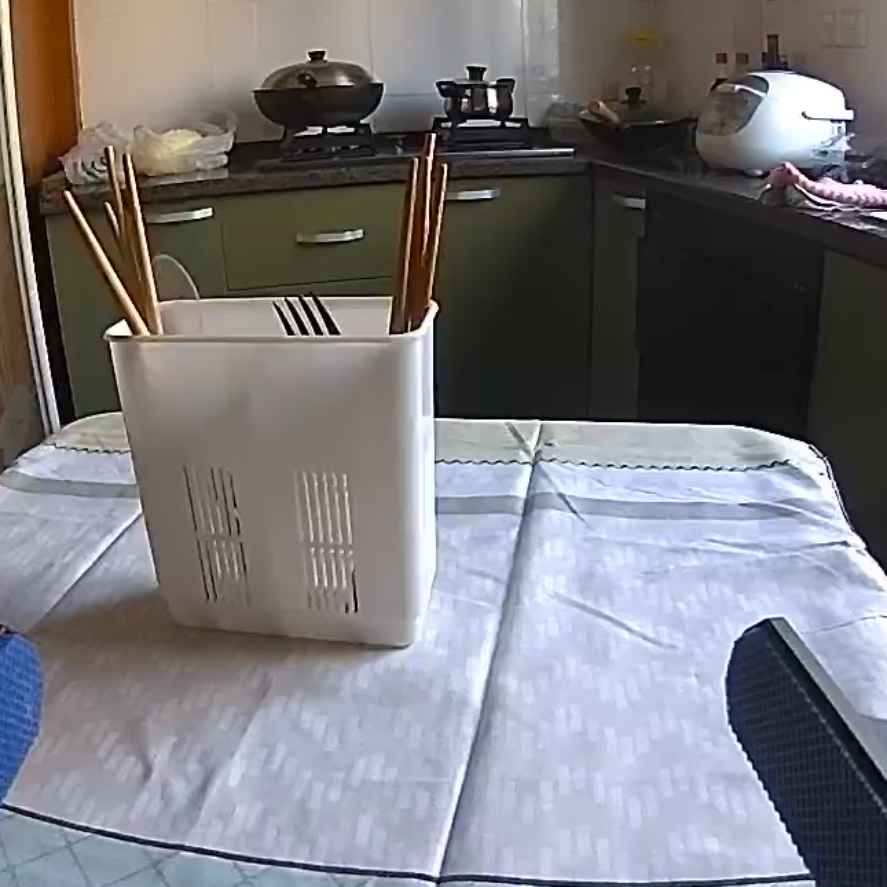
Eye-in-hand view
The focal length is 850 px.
the basket at (285, 461) width = 141 millimetres
the basket at (285, 461) distance to camera = 373 millimetres
